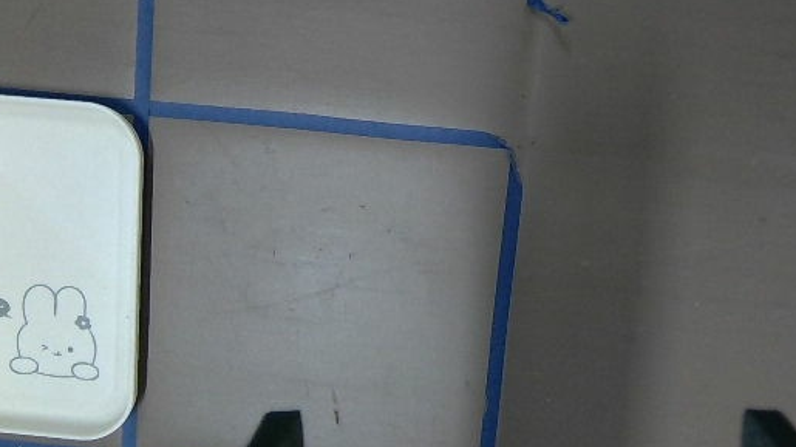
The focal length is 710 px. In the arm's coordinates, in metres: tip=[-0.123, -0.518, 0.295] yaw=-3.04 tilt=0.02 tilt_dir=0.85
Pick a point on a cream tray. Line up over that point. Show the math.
Cream tray: at (53, 259)
Spot straight below the gripper: (500, 200)
Gap right in the image ~ -0.292 m
Gap up in the image ~ -0.036 m
Image right, in the arm's axes = (cos(yaw), sin(yaw)) = (cos(-3.04), sin(-3.04)) = (-0.995, -0.101)
Image up, in the arm's axes = (-sin(yaw), cos(yaw)) = (0.101, -0.995)
Move = gap right * image right + gap up * image up = -0.292 * (-0.995, -0.101) + (-0.036) * (0.101, -0.995) = (0.287, 0.065) m
Target = tip + move = (-0.123, -0.518) + (0.287, 0.065) = (0.164, -0.453) m
Length of the move = sqrt(0.287**2 + 0.065**2) = 0.294 m
Lined up already (within 0.02 m)? 0.294 >= 0.02, so no
